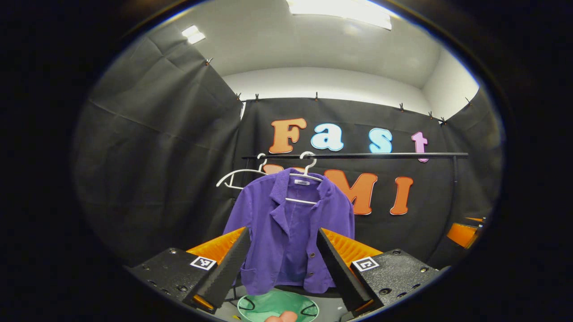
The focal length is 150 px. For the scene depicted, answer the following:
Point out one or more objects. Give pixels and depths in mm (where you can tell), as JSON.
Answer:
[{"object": "black rail", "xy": [358, 155], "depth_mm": 391}, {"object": "white hanger", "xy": [307, 168]}, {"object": "green laundry hamper", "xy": [277, 307]}, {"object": "purple corduroy jacket", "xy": [290, 232], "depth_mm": 465}]

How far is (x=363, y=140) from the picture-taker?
886 millimetres

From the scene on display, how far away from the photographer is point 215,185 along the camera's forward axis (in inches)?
37.03

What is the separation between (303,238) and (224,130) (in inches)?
39.73

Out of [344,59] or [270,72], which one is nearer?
[344,59]

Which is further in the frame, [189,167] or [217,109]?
[217,109]

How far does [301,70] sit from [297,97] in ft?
4.37

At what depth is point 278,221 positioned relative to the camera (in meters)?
0.42

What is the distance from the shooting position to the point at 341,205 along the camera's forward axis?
47.5cm

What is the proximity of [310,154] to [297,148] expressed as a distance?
21.08 inches

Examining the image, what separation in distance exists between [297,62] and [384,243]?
112.89 inches

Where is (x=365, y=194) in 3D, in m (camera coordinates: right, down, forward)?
(0.493, 0.227, 0.769)

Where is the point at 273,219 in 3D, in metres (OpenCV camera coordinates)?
(-0.043, 0.213, 0.438)

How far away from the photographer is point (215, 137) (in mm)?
941

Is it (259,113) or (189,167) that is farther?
(259,113)

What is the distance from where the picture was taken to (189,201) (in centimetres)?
68.0

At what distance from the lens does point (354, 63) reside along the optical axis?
1583mm

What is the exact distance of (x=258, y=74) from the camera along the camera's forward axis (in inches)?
81.35
